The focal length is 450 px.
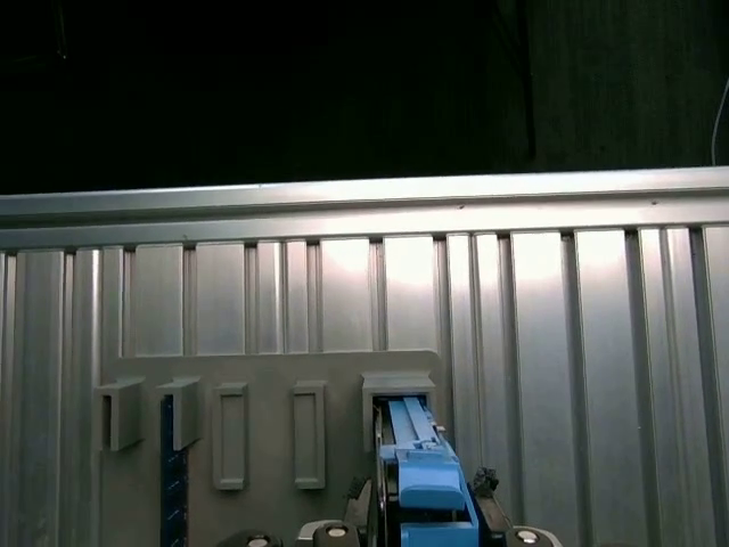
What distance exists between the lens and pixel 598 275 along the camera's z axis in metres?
0.276

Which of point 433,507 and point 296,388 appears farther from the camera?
point 296,388

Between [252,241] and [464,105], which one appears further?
[464,105]

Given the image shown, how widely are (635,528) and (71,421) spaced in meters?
0.351

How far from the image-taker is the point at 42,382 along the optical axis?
0.278 metres

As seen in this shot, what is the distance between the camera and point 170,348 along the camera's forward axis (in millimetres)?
277

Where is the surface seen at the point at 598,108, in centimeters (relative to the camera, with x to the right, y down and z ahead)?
(54.6, -39.5, 104.1)

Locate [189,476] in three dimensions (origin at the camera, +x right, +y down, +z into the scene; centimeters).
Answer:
(-10.3, 11.7, 26.4)

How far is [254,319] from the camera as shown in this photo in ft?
0.909

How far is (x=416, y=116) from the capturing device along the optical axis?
3.452 ft

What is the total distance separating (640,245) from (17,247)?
1.277 feet

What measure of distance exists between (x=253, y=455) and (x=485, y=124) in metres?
0.972

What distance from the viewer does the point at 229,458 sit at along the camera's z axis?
25.9 cm

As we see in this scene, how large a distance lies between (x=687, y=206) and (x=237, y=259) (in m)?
0.281

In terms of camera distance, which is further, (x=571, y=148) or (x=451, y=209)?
(x=571, y=148)

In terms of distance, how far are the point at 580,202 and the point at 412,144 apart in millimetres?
815

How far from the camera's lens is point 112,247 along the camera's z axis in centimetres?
28.0

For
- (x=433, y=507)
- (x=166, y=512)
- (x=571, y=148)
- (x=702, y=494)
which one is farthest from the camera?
(x=571, y=148)

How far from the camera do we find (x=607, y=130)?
1.038m

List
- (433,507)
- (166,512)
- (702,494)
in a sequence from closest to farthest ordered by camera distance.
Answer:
(433,507)
(166,512)
(702,494)

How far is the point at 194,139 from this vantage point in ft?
3.532

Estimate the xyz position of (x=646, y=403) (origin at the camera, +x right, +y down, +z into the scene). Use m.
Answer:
(0.172, 0.077, 0.272)

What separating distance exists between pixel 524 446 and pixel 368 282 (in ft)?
0.452
